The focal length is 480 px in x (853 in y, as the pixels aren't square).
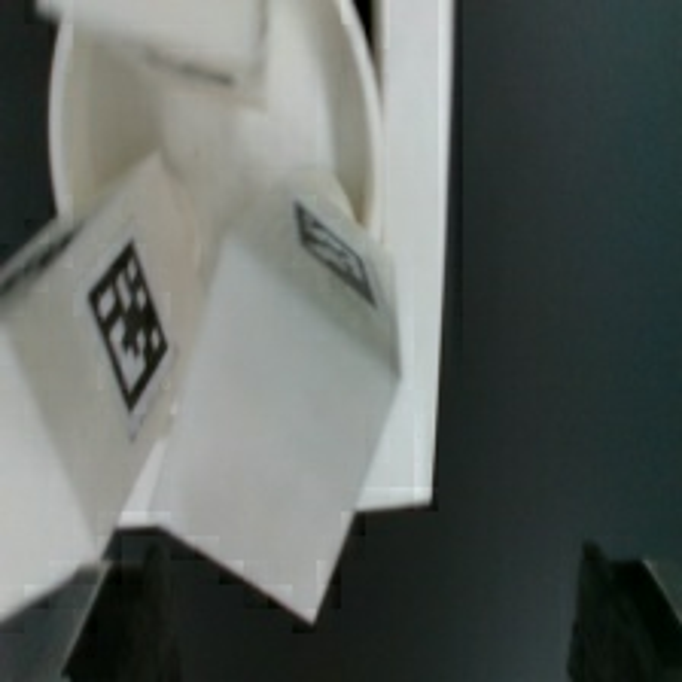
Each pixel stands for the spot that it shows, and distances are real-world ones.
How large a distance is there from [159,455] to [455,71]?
0.432 feet

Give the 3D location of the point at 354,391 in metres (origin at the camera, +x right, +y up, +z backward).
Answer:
(0.002, -0.006, -0.090)

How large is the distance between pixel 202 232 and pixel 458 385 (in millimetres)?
110

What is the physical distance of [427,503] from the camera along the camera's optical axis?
0.22 meters

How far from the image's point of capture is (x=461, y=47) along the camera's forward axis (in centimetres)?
17.4

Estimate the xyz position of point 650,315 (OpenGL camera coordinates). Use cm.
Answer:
(12.9, 0.5, -20.5)

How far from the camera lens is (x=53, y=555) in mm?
104

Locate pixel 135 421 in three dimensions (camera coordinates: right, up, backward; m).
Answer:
(-0.053, -0.012, -0.121)

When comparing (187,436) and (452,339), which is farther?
(452,339)

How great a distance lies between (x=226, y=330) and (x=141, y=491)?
10.7 centimetres

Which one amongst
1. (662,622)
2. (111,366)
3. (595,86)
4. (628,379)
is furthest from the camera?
(628,379)

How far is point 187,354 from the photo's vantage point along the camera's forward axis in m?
0.14

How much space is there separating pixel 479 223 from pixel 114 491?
0.14 m

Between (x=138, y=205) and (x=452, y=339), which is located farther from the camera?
(x=452, y=339)

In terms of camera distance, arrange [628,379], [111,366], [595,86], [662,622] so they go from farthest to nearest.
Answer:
1. [628,379]
2. [595,86]
3. [111,366]
4. [662,622]

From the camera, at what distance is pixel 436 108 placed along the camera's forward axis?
149 millimetres

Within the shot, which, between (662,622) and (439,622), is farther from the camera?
(439,622)

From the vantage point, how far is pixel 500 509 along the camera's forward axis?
0.727 ft

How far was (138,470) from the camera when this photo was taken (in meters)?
0.12

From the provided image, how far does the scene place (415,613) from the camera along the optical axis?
23.2cm

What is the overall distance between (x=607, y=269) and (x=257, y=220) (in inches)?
6.38

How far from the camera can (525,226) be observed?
19.2 cm

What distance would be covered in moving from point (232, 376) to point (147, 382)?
5.2 cm
